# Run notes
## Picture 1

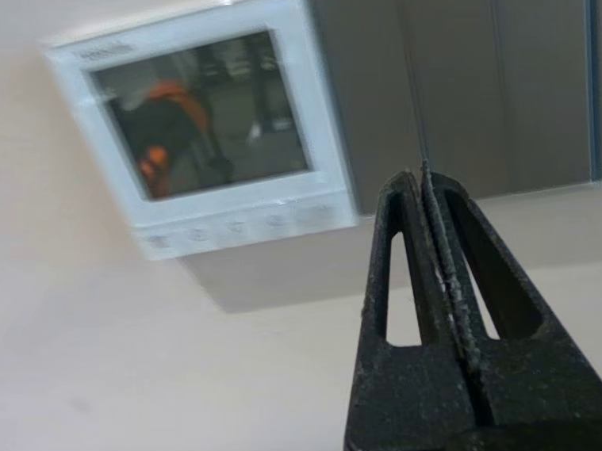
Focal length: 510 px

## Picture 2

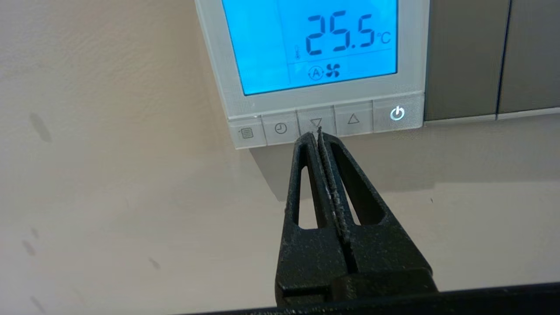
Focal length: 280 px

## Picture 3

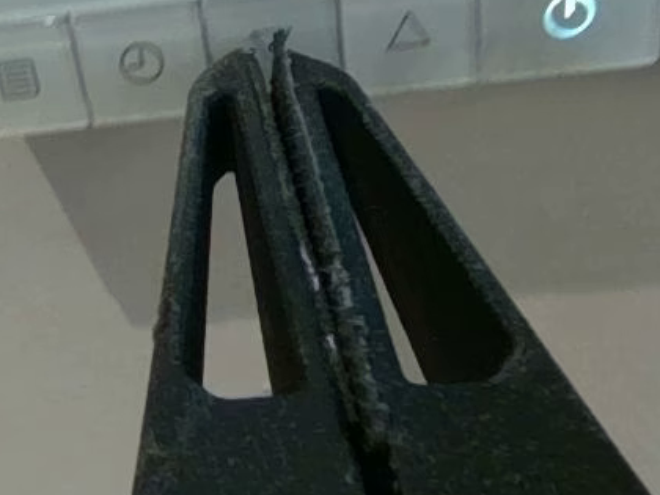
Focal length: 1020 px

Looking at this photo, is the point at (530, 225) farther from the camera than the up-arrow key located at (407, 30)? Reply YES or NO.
YES
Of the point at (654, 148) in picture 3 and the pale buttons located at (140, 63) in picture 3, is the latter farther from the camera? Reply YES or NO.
NO
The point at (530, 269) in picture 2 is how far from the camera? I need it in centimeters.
17 cm
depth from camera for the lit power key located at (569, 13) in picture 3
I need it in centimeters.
12 cm
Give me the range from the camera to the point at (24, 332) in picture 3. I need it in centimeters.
16 cm
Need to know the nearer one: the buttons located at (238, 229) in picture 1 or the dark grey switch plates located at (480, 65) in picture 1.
The dark grey switch plates
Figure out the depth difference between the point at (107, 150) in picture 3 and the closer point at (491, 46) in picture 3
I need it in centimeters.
2 cm
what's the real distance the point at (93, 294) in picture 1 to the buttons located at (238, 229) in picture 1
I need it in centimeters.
9 cm
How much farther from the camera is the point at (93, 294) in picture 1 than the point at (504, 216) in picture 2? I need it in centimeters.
8 cm
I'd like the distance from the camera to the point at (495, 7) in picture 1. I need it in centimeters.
15 cm
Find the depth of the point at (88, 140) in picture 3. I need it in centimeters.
14 cm
